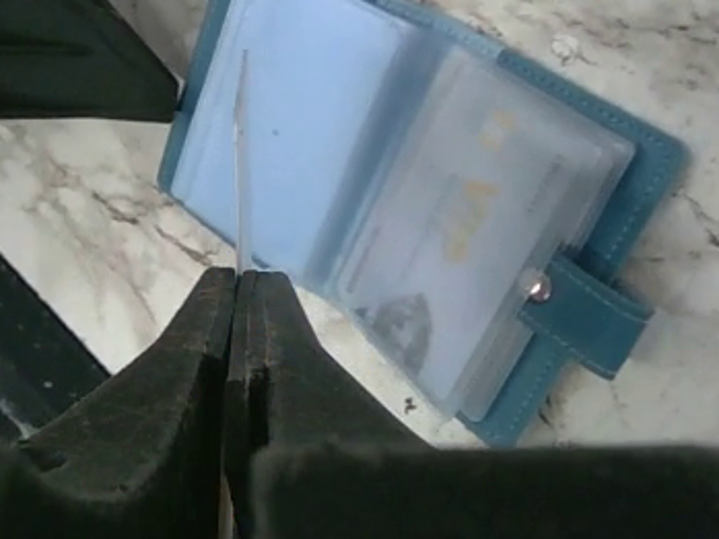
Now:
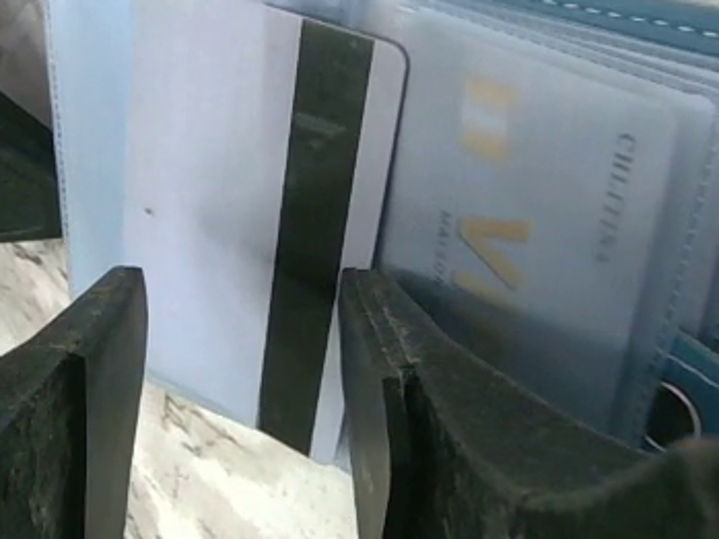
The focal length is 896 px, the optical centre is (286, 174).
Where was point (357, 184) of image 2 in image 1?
[418, 144]
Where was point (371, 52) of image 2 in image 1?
[439, 80]
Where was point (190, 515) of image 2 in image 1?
hidden
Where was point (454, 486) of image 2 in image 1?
on the gripper
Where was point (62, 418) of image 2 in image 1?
on the gripper
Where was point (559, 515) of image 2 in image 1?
on the gripper
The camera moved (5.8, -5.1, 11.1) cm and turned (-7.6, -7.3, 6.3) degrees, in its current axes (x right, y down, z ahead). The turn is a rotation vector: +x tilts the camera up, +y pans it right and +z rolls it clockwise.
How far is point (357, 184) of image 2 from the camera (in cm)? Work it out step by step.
In image 1: (418, 144)
Lens distortion: small
Without the rotation = (418, 144) rotated by (7.6, 7.3, -6.3) degrees = (529, 0)
Shift in y = 0 - 184 = -184 px
Pixels from centre = 0 - 174 = -174 px
Depth = (focal length × move down - pixels from centre × move ahead) / shift = (896 × (-5.1) - (-174) × 11.1) / (-184) = (-4569.6 - (-1931.4)) / (-184) = -2638.2 / (-184) = 14.3 cm
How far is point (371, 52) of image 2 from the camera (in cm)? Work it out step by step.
In image 1: (439, 80)
Lens distortion: small
Without the rotation = (439, 80) rotated by (7.6, 7.3, -6.3) degrees = (546, -71)
Shift in x = 546 - 371 = 175 px
Pixels from centre = 546 - 286 = 260 px
Depth = (focal length × move right - pixels from centre × move ahead) / shift = (896 × 5.8 - 260 × 11.1) / 175 = (5196.8 - 2886) / 175 = 2310.8 / 175 = 13.2 cm
